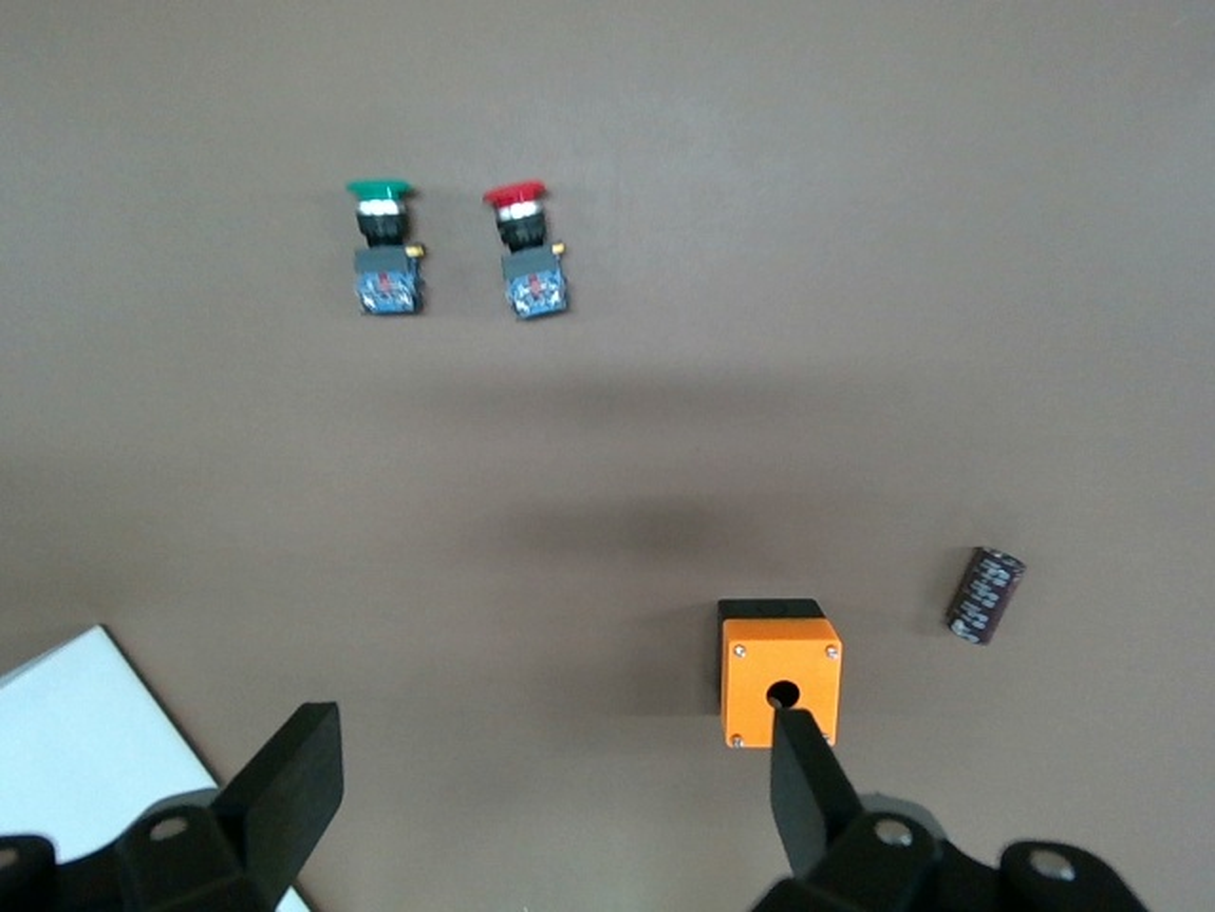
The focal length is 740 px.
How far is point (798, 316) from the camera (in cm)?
47.4
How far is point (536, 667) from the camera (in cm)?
54.2
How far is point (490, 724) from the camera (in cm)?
55.4
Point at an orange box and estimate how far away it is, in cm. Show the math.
Pixel: (783, 650)
Edge pixels: (722, 674), (840, 674)
Span in the image = 840 - 722 = 118 px
Actual span: about 7.6 cm
Distance = focal length * actual span / span in the image = 740 * 7.6 / 118 = 47.7 cm
